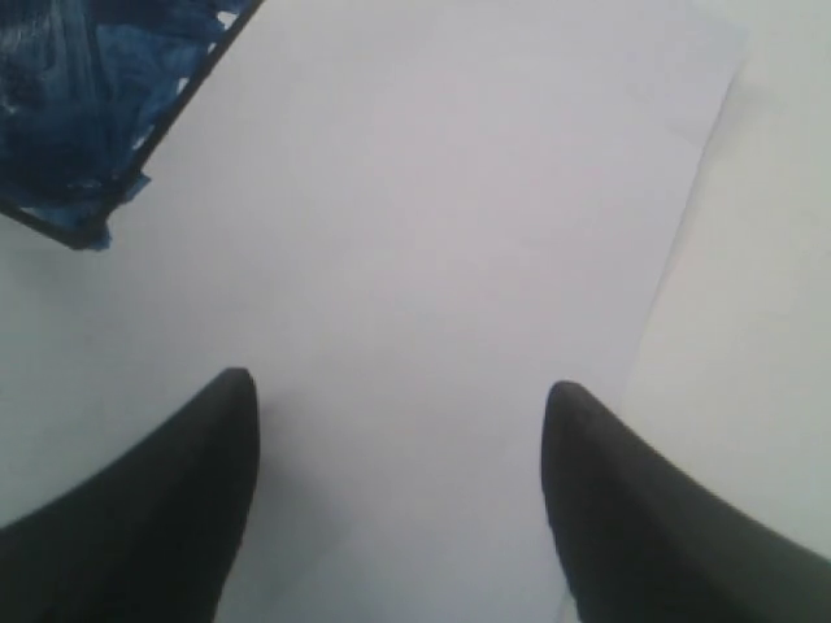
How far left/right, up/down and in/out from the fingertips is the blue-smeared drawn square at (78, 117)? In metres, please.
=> 0.073 to the left, 0.056 up, 0.045 forward
